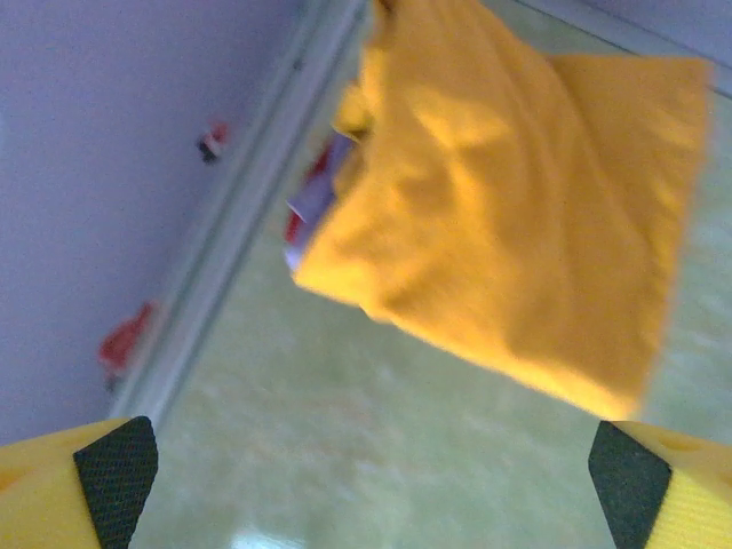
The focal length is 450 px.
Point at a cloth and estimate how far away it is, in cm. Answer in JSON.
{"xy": [504, 223], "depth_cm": 23.6}
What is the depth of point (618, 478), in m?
0.089
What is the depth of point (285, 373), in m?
0.335
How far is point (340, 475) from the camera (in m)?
0.330
